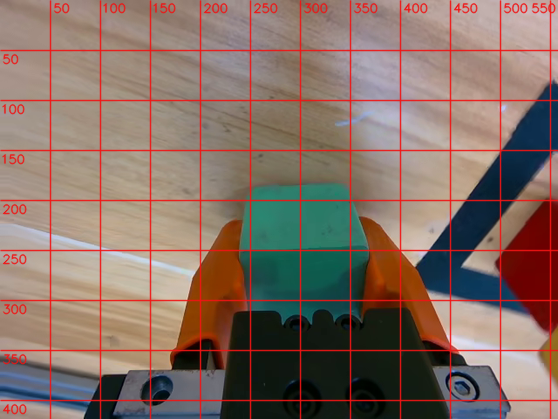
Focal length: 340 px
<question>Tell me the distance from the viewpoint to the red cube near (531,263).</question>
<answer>14.3 centimeters</answer>
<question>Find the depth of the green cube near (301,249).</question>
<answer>10.8 centimeters</answer>
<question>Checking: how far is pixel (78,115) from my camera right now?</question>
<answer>12.9 centimeters</answer>
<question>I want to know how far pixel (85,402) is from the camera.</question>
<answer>21.4 centimeters</answer>
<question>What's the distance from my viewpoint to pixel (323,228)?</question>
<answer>11.4 centimeters</answer>
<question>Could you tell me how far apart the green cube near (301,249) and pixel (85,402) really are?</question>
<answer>19.9 centimeters</answer>
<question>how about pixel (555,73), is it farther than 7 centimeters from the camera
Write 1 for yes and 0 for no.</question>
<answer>1</answer>
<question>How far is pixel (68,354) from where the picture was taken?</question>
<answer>21.1 centimeters</answer>
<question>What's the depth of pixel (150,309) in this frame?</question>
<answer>18.7 centimeters</answer>
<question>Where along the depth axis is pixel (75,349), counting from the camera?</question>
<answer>20.8 centimeters</answer>
